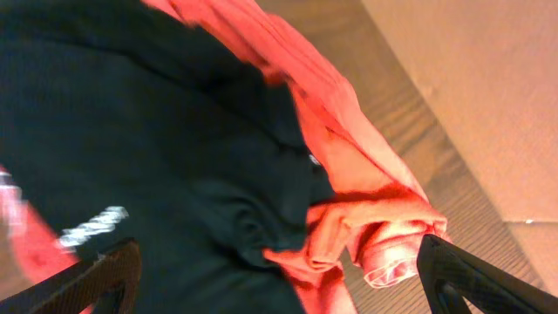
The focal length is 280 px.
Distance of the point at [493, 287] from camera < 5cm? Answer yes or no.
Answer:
no
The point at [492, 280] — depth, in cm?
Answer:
6.4cm
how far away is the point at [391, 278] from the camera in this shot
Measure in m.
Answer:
0.236m
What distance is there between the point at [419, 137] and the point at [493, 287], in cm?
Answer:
24.1cm
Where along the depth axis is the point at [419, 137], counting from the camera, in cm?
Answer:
27.8cm
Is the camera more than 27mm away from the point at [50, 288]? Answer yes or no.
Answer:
yes
